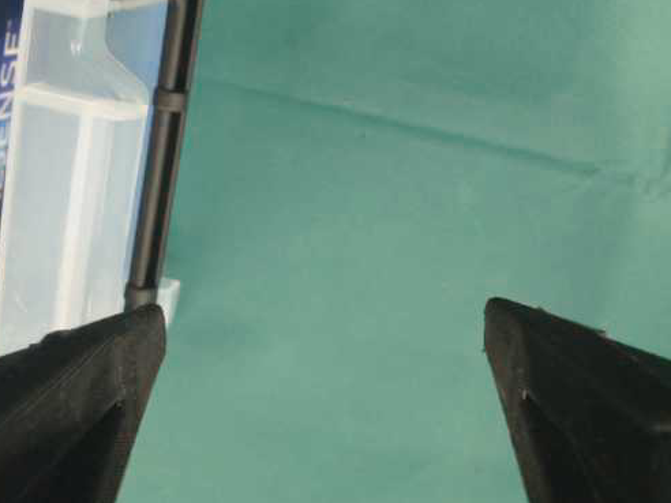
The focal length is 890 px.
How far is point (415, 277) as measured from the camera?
352 mm

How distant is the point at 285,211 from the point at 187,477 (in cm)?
13.0

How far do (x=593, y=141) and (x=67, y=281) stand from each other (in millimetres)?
209

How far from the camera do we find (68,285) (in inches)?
7.85

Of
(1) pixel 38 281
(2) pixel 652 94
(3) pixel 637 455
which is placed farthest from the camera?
(2) pixel 652 94

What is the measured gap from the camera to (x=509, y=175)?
0.337 m

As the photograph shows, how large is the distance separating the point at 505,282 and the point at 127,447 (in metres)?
0.233

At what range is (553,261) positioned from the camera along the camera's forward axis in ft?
1.132

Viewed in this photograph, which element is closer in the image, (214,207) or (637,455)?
(637,455)

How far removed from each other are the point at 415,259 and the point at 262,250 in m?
0.061

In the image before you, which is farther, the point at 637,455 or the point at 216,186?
the point at 216,186

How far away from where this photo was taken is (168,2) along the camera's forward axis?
0.753 ft

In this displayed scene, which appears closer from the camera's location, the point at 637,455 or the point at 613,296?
the point at 637,455

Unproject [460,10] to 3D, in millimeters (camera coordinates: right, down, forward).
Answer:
(44, -86, 320)

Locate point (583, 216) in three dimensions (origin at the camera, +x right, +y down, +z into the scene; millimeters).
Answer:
(94, -13, 339)

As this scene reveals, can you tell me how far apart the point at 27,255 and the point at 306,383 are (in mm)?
191

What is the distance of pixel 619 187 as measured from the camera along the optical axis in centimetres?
33.4

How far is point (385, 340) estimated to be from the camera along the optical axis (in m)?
0.360

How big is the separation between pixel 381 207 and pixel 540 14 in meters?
0.090

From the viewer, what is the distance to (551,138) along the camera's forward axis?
33.1 cm

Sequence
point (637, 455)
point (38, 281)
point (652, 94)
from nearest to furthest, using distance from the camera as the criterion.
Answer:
point (637, 455) → point (38, 281) → point (652, 94)

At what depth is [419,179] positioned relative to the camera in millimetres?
340

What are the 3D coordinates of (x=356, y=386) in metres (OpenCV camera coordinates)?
(0.009, 0.056, 0.368)
